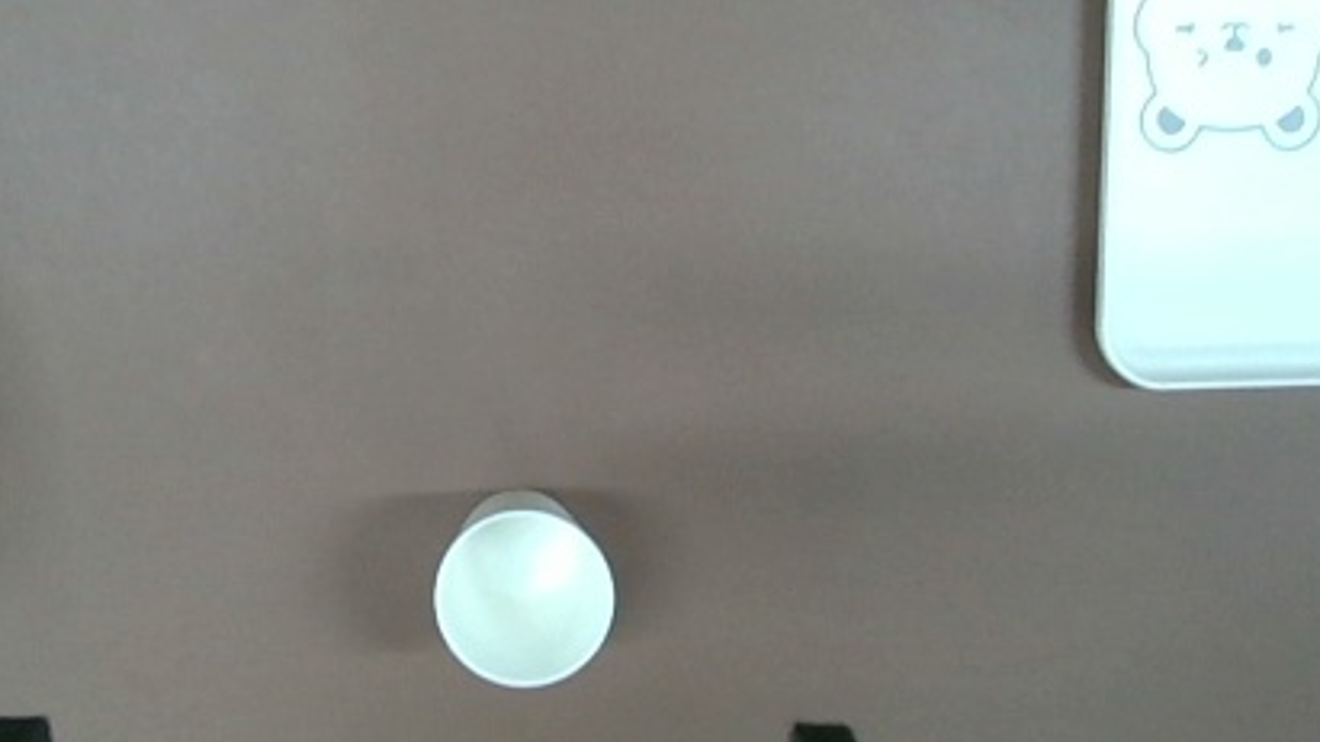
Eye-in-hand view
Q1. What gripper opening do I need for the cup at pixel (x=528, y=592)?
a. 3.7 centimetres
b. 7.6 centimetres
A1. b

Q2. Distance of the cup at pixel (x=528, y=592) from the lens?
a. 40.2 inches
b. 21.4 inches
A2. b

